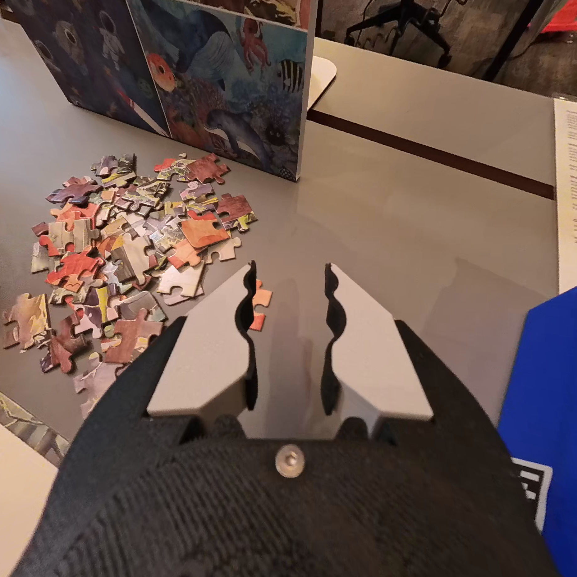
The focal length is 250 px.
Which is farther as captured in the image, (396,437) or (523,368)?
(523,368)

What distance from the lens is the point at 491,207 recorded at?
23.9 cm

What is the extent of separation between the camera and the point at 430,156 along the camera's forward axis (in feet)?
0.877

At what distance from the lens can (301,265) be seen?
0.215m

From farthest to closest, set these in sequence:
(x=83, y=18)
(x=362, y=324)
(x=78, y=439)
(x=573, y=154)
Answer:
(x=573, y=154) > (x=83, y=18) > (x=362, y=324) > (x=78, y=439)

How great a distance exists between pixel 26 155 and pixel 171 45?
0.675ft

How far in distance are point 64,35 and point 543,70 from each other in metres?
2.473

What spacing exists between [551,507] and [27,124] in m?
0.537

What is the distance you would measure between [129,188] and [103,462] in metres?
0.263

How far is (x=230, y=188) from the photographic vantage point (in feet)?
0.826

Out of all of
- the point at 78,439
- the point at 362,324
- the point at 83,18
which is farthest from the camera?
the point at 83,18

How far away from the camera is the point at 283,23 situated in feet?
0.526

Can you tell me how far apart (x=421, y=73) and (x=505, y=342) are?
35.8 centimetres

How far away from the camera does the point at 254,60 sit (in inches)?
7.27

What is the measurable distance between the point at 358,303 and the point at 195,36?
238mm

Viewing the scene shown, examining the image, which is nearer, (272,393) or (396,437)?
(396,437)

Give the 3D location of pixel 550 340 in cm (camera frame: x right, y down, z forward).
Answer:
(16.8, 3.3, 15.8)

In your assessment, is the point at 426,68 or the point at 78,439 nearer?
the point at 78,439

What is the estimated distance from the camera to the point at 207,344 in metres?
0.081

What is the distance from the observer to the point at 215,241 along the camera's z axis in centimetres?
21.8

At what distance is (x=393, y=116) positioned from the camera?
0.968ft

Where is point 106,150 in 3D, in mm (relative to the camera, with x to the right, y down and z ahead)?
(-197, -150, 275)

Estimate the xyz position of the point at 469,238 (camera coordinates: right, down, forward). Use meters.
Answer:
(0.165, -0.045, 0.224)
